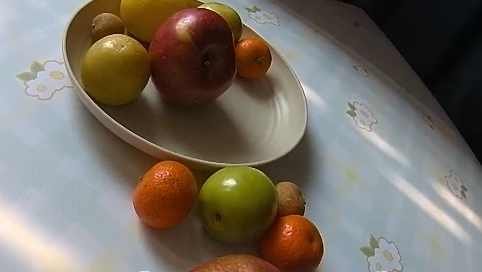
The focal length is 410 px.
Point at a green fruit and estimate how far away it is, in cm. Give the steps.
Pixel: (236, 201)
Endpoints: (198, 204), (277, 204)
Size in pixels = 277 - 198 = 79 px
Real size ~ 4.5 cm
Depth = focal length * real size / size in pixels = 410 * 4.5 / 79 = 23.4 cm
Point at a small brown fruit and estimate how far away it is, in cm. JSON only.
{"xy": [291, 203], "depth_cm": 26.1}
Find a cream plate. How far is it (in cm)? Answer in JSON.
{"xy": [255, 124], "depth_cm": 32.2}
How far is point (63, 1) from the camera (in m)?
0.328
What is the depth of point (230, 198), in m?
0.225
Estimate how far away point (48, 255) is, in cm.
20.2
